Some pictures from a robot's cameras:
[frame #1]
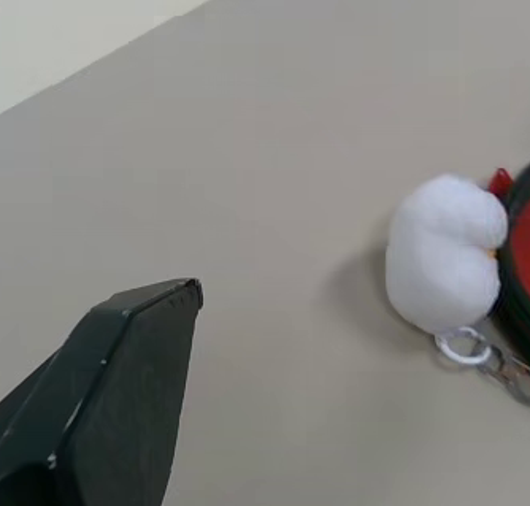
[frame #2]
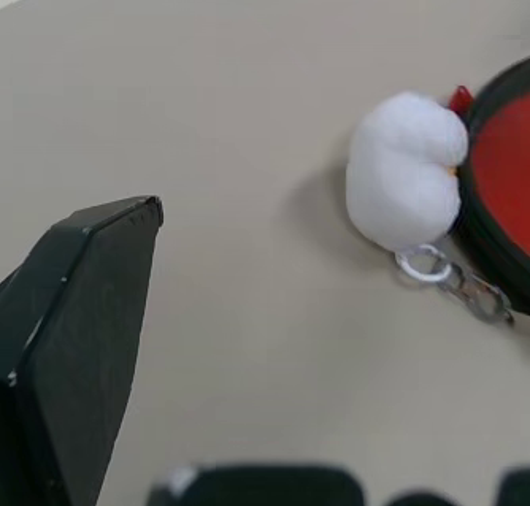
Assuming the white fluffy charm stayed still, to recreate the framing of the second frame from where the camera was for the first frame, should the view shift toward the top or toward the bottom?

Toward the bottom.

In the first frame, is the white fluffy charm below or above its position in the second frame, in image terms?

Below.

